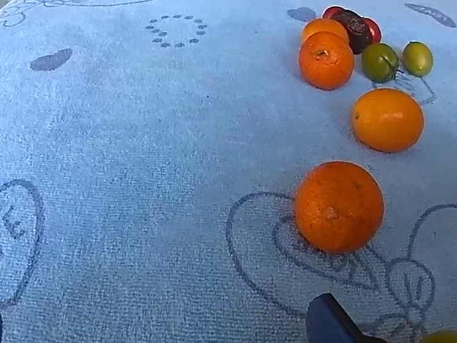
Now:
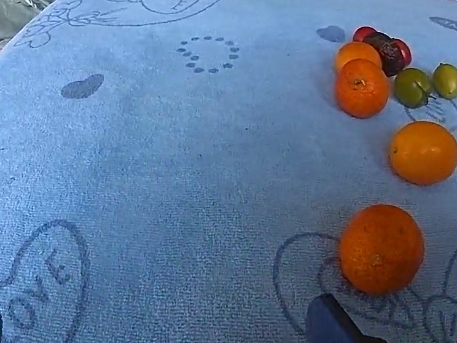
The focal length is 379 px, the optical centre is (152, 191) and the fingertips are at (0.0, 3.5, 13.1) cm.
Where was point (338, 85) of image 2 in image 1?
[301, 57]
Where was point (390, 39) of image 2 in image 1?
[358, 17]
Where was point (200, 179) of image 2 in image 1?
[157, 141]
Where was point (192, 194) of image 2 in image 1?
[148, 155]
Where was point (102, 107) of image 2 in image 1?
[68, 78]
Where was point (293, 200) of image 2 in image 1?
[250, 161]
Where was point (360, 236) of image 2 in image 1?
[314, 190]
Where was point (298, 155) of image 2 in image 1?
[257, 120]
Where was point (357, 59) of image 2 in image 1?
[320, 32]
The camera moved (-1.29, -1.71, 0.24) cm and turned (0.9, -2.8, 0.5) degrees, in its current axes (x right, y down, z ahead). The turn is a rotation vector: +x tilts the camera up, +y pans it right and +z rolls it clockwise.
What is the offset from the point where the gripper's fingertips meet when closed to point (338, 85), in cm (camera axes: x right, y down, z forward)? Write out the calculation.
Match in image 1: (301, 57)
Lens distortion: too large to triangulate
Depth ≈ 22.0 cm
Right of the camera ≈ 12.1 cm
Down from the camera ≈ -6.9 cm
Offset = (right, down, depth) − fingertips = (12.1, -6.9, 22.0) − (0.0, 3.5, 13.1) = (12.1, -10.4, 8.9) cm
If I closed now, would that point be between the fingertips? no
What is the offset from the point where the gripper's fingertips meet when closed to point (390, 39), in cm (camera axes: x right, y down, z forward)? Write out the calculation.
Match in image 1: (358, 17)
Lens distortion: too large to triangulate
Depth ≈ 23.7 cm
Right of the camera ≈ 18.6 cm
Down from the camera ≈ -11.9 cm
Offset = (right, down, depth) − fingertips = (18.6, -11.9, 23.7) − (0.0, 3.5, 13.1) = (18.6, -15.4, 10.6) cm
If I closed now, would that point be between the fingertips? no
